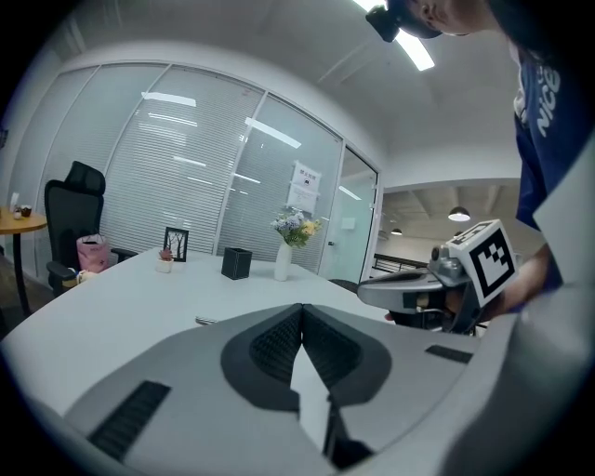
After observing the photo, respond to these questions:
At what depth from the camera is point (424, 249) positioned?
11.716 feet

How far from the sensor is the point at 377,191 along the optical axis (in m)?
2.07

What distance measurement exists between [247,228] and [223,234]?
0.20 m

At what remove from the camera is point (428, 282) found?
0.12 meters

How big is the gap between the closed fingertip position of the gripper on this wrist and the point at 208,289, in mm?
419

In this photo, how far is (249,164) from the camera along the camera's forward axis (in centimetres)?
107.3

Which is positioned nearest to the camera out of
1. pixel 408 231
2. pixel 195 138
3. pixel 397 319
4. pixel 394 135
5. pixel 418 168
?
pixel 397 319

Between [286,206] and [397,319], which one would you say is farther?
[286,206]

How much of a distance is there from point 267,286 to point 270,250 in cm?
72.4

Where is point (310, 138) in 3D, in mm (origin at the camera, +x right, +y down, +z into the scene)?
(109, -1081, 1344)

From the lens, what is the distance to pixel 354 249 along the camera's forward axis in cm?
201.3

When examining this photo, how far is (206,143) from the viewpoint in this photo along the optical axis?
2.843ft

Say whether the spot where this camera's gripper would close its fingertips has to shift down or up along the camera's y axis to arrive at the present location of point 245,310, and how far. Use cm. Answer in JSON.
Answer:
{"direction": "down", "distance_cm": 13.9}

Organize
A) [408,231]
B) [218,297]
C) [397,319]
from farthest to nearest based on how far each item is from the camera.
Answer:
1. [408,231]
2. [218,297]
3. [397,319]

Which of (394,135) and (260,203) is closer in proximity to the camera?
(260,203)

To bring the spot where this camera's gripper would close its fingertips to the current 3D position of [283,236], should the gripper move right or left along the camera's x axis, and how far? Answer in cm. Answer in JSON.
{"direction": "left", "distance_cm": 8.7}

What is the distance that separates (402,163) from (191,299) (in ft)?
9.79

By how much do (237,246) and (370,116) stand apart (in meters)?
2.94

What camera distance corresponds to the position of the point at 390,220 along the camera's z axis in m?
4.42

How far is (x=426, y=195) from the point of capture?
10.101ft

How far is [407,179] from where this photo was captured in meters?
1.84

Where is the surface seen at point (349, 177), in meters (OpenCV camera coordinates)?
(0.676, -0.842, 1.793)

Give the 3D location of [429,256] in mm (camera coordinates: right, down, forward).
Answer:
(4022, 568, 3458)

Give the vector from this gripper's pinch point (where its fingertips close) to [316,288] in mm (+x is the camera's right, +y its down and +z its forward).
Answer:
(69, 185, 523)

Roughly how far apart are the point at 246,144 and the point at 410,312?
139.9cm

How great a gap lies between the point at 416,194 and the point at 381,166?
2.19 m
